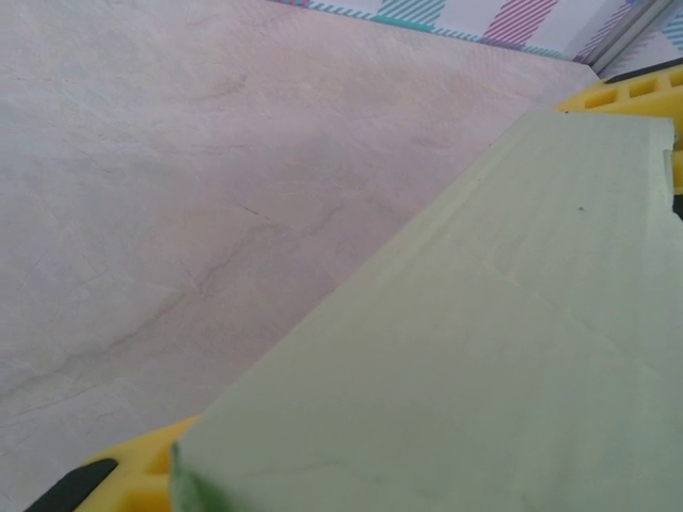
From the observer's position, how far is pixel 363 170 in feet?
1.119

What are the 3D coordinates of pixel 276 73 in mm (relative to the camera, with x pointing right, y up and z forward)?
(-51, 161, 364)

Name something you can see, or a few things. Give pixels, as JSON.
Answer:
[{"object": "paper box", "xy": [481, 320]}]

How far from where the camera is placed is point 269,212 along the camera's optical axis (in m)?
0.285

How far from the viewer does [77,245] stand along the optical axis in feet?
0.746

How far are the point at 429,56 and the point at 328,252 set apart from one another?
0.320 m

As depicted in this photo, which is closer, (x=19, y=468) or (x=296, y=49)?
(x=19, y=468)

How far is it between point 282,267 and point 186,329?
0.231 ft

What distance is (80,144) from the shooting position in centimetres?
25.9

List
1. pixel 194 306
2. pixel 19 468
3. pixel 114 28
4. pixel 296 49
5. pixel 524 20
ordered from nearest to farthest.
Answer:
1. pixel 19 468
2. pixel 194 306
3. pixel 114 28
4. pixel 296 49
5. pixel 524 20

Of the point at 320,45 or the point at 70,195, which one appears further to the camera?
the point at 320,45

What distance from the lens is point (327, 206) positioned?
307 mm

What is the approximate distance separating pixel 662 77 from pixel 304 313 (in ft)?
0.650

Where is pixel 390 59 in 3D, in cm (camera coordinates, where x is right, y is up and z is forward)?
(5.8, 21.1, 44.4)

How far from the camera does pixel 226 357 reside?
22.6 centimetres

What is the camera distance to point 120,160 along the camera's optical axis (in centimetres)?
26.4

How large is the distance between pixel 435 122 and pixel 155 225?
0.290 metres

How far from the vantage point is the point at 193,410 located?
208 mm
